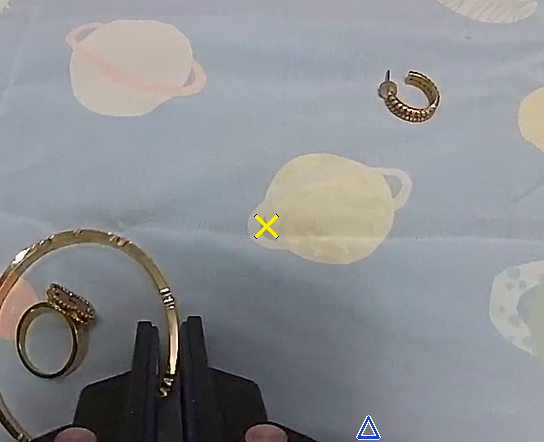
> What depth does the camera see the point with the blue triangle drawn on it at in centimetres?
About 11.6 cm
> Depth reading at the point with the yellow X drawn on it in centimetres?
About 13.7 cm
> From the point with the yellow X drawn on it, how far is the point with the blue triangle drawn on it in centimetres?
About 5.8 cm
